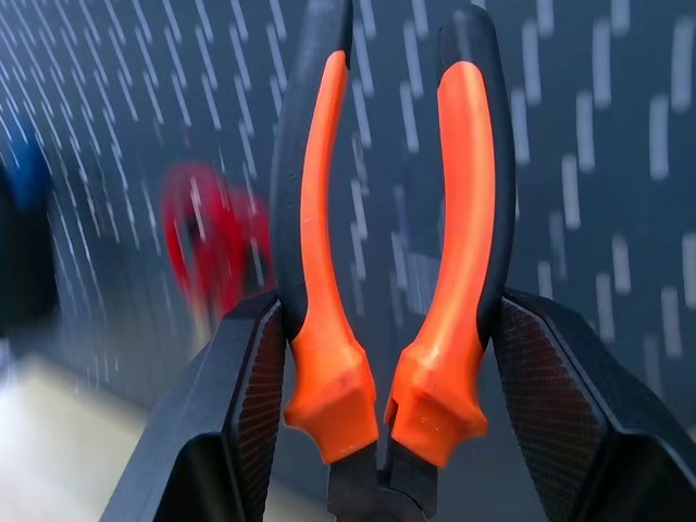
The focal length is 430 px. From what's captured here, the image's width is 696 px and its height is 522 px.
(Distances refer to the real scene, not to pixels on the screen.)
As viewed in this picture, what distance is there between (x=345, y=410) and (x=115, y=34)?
224 millimetres

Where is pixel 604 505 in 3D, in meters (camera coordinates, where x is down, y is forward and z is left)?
(0.035, 0.061, -0.038)

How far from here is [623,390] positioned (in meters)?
0.061

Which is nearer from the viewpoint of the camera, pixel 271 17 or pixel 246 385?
pixel 246 385

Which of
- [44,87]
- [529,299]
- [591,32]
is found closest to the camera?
[529,299]

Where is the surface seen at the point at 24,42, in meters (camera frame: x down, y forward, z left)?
(-0.129, 0.250, 0.188)

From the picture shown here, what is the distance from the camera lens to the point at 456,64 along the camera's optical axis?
3.58 inches

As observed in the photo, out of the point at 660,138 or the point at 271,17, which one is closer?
the point at 660,138

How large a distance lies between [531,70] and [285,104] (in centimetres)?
8.9

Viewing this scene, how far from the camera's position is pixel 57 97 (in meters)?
0.252

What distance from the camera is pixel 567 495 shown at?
0.067 meters

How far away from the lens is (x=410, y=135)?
0.157 metres

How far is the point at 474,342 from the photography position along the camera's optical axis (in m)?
0.084

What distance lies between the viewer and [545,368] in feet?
0.239

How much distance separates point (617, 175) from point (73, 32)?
266 mm

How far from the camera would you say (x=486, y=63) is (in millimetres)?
90

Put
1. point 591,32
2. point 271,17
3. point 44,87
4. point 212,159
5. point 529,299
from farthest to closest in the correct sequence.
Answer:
point 44,87
point 212,159
point 271,17
point 591,32
point 529,299

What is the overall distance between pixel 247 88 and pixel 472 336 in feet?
0.498

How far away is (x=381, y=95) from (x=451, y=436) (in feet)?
0.398

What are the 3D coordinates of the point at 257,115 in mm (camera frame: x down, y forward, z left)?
(-64, 189, 38)

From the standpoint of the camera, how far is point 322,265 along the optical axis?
0.087m

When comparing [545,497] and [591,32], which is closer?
[545,497]
